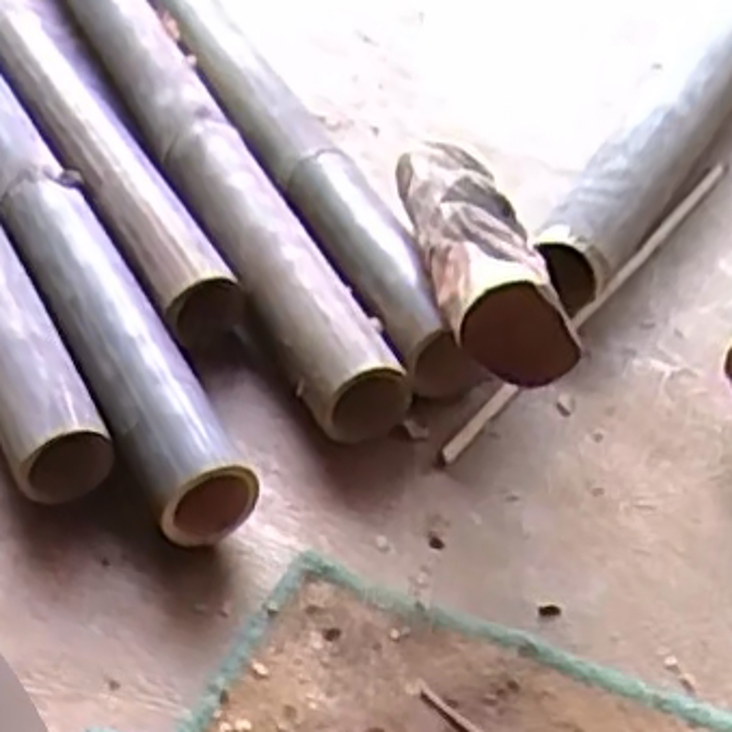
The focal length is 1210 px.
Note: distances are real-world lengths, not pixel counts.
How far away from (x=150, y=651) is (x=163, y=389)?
148 mm

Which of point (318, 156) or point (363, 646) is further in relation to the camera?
point (318, 156)

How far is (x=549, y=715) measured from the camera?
0.605m

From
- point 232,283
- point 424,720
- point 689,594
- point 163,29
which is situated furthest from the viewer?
point 163,29

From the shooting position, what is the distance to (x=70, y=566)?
674mm

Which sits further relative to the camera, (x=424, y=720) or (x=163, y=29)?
(x=163, y=29)

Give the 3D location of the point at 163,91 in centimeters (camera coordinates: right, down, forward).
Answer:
(-15.9, -21.4, 93.8)

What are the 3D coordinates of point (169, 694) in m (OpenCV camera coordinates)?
(-0.102, 0.170, 0.614)

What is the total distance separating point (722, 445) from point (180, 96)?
47.2 cm

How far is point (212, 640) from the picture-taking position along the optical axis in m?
0.638

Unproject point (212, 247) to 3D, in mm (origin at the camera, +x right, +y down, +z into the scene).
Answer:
(-103, -79, 802)

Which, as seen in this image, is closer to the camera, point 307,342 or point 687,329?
point 307,342

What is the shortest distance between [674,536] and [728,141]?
0.396 meters

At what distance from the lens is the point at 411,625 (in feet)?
2.114

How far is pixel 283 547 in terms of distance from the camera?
68.5 centimetres

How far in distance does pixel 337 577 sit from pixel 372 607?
0.087ft

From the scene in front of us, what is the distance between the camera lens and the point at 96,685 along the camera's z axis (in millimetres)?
617

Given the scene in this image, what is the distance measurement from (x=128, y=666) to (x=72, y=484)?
11.7cm

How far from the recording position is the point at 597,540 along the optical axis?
696 mm

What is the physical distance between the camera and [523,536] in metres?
0.690

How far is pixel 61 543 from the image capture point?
67.9cm

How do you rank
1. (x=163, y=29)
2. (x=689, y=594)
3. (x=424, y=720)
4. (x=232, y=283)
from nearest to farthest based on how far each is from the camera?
(x=424, y=720) < (x=689, y=594) < (x=232, y=283) < (x=163, y=29)

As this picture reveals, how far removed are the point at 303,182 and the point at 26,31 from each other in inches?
12.57
